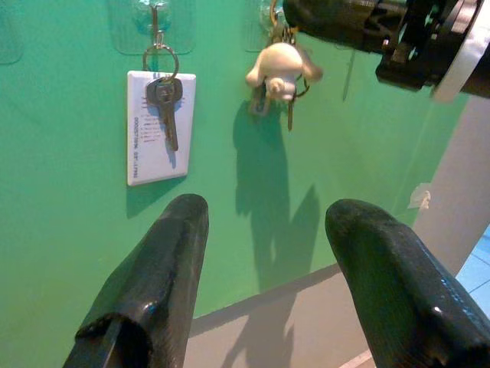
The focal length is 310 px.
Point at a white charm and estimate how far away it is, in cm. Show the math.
Position in the image: (281, 63)
Endpoints: (266, 87), (305, 52)
Size in pixels = √((305 - 266)² + (87 - 52)²) = 52 px
True size ≈ 3.5 cm
Distance = focal length × true size / size in pixels = 310 × 3.5 / 52 = 20.9 cm
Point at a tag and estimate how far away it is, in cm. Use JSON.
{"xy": [151, 160], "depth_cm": 23.3}
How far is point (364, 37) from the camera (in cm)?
17.1
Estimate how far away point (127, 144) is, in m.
0.22
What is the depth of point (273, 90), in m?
0.22
